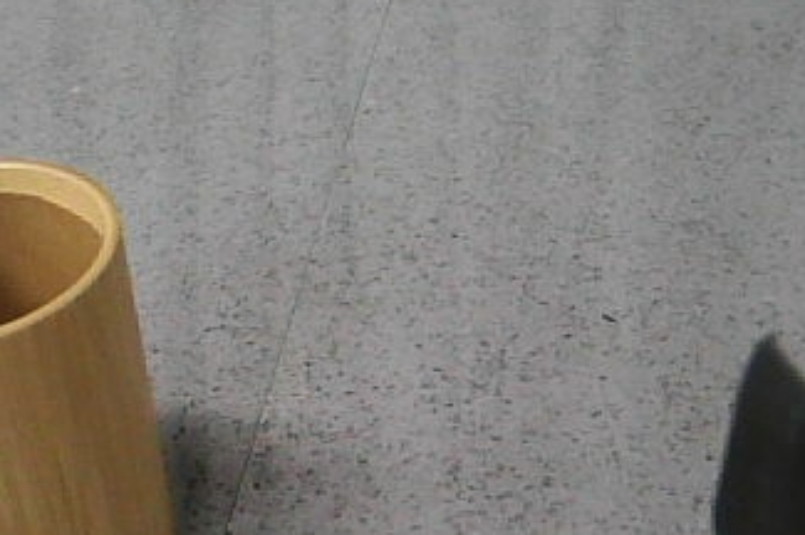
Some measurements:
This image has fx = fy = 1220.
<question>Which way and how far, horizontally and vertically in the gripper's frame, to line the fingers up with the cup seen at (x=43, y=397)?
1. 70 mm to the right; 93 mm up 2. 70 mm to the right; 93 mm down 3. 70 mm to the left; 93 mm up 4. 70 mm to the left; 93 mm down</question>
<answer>4</answer>
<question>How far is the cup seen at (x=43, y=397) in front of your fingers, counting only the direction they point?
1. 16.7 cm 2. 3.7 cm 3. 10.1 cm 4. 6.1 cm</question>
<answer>1</answer>
